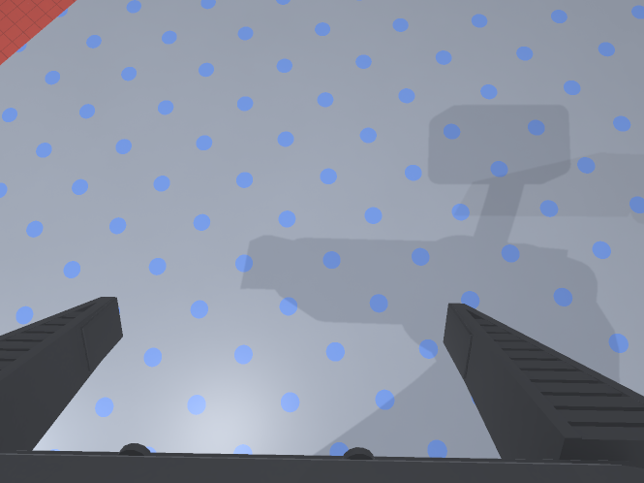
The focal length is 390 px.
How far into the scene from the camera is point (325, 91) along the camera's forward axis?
0.811 ft

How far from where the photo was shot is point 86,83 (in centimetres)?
25.3

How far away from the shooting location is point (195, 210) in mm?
234

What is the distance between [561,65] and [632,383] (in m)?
0.19

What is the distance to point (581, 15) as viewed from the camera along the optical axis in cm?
25.3

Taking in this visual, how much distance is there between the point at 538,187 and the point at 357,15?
0.529 feet

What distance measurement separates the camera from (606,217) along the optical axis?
227 mm

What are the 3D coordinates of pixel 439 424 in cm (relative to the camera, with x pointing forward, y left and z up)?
(20.8, -6.2, -9.7)

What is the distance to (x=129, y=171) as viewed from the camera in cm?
24.0

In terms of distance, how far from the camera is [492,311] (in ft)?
0.72

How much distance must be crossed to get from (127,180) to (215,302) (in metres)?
0.10

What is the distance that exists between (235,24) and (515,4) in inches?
7.35

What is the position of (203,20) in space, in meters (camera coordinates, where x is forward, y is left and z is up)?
(0.260, 0.080, 0.149)

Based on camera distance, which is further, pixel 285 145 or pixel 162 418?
pixel 285 145

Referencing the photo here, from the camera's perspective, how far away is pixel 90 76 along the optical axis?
254mm

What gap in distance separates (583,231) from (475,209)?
6.2 cm

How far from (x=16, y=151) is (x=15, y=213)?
41 mm

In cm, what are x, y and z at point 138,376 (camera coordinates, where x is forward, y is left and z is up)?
(21.6, 10.3, -7.6)

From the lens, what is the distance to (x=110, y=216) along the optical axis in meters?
0.23
